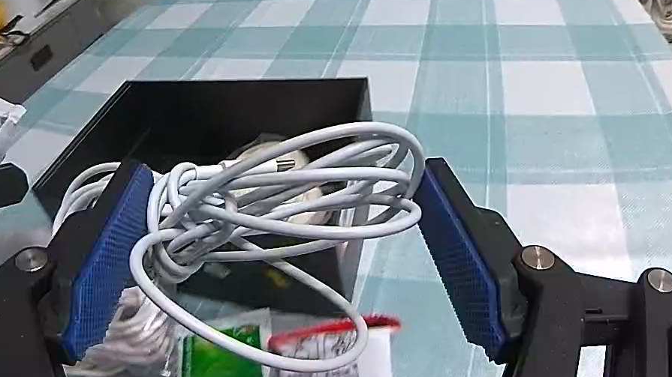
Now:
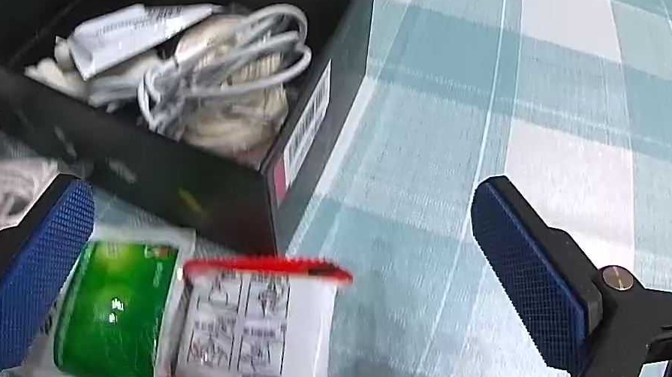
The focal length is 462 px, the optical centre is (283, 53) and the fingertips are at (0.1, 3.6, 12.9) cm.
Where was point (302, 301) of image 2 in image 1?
[366, 345]
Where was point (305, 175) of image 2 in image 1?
[351, 257]
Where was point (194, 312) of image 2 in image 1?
[285, 369]
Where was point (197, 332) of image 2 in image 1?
out of view
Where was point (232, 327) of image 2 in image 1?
[316, 373]
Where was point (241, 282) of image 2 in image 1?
[317, 341]
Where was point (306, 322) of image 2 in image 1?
[372, 359]
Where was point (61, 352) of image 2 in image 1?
out of view
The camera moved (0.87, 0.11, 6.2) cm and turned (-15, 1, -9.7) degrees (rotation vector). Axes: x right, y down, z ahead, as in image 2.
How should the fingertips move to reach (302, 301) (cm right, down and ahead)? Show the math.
Match in image 1: (366, 345)
Lens distortion: too large to triangulate
Depth ≈ 13.8 cm
Right of the camera ≈ 0.6 cm
Down from the camera ≈ 8.3 cm
From the fingertips = (right, down, depth) - fingertips = (0.6, 8.3, 13.8) - (0.1, 3.6, 12.9) = (0.5, 4.7, 0.9) cm
Would closing now pinch that exact spot? no
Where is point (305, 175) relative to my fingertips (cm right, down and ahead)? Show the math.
Match in image 1: (351, 257)
Lens distortion: too large to triangulate
Depth ≈ 17.0 cm
Right of the camera = (x - centre x) * depth / focal length = (305 - 283) * 17.0 / 462 = 0.8 cm
Down from the camera = (y - centre y) * depth / focal length = (175 - 53) * 17.0 / 462 = 4.5 cm
From the fingertips = (right, down, depth) - fingertips = (0.8, 4.5, 17.0) - (0.1, 3.6, 12.9) = (0.7, 0.9, 4.1) cm
Would closing now pinch that exact spot? no
